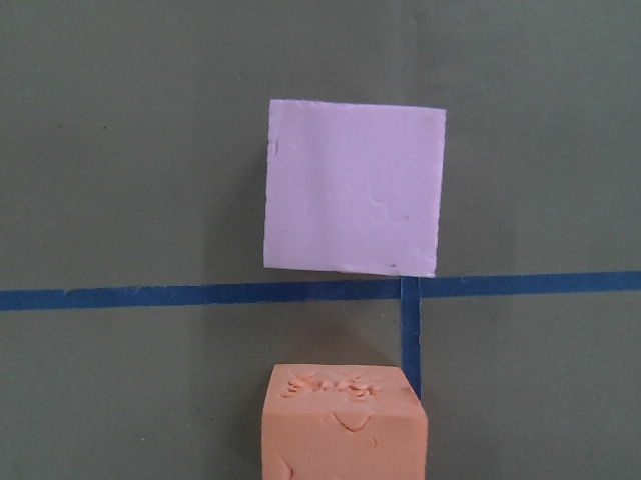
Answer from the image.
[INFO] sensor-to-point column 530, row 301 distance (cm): 23
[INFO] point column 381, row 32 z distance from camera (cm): 22
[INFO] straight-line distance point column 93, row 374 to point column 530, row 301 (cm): 22
